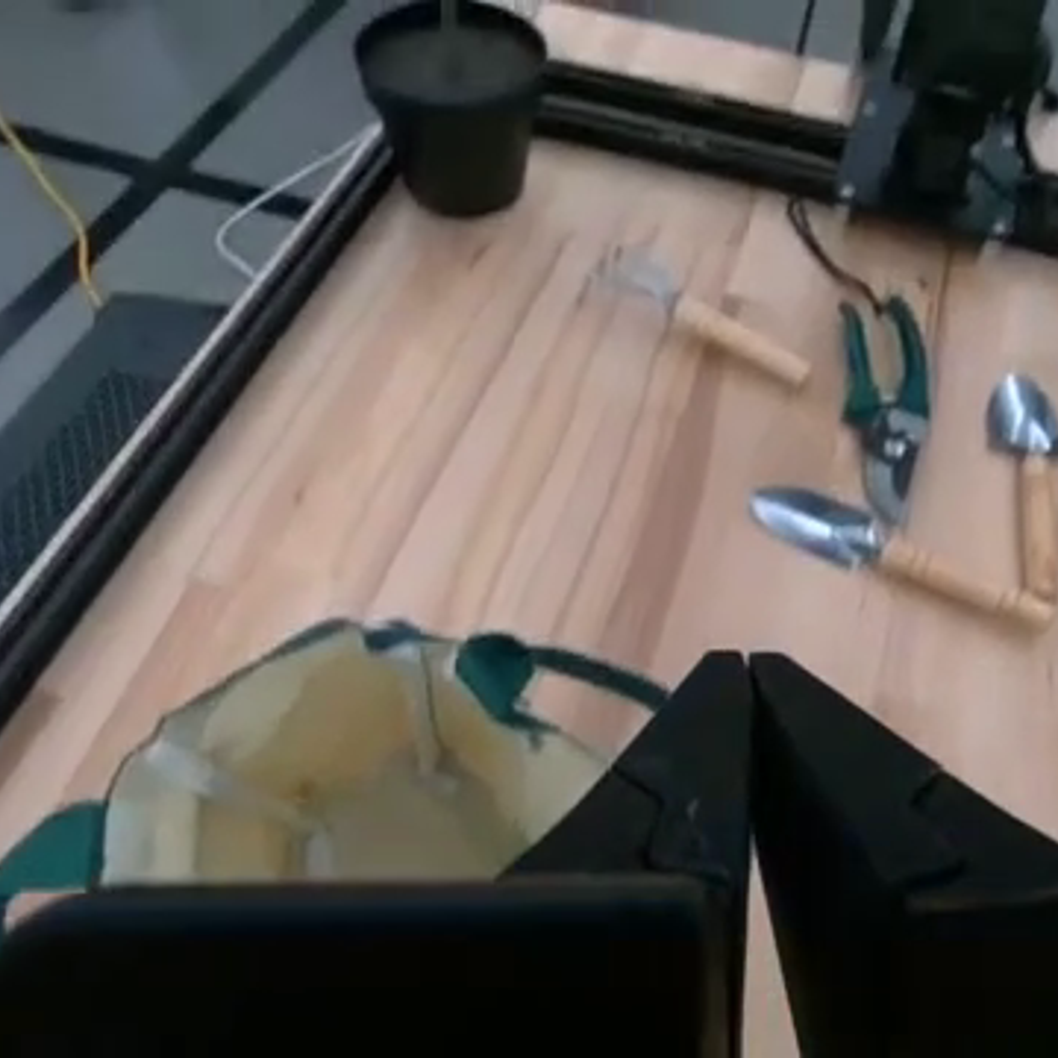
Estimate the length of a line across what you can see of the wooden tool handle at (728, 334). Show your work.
Physical size: about 9.3 cm
Opposite edges: (677, 307), (807, 376)
Apparent size = sqrt((807 - 677)^2 + (376 - 307)^2) = 147 px
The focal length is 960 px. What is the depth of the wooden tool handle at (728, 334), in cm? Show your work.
Distance = focal length * physical size / apparent size = 960 * 9.3 / 147 = 60.7 cm
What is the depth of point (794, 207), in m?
0.685
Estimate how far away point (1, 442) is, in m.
0.713
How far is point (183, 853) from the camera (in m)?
0.303
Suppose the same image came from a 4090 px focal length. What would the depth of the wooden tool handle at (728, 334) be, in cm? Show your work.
Distance = focal length * physical size / apparent size = 4090 * 9.3 / 147 = 258.8 cm
